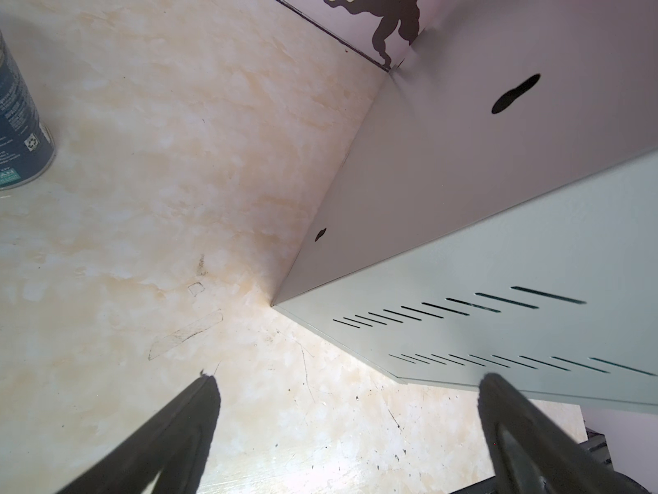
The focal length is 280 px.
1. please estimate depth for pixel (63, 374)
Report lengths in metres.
0.238
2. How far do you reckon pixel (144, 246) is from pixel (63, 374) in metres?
0.110
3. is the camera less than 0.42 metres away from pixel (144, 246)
Yes
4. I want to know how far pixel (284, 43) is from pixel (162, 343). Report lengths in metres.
0.449
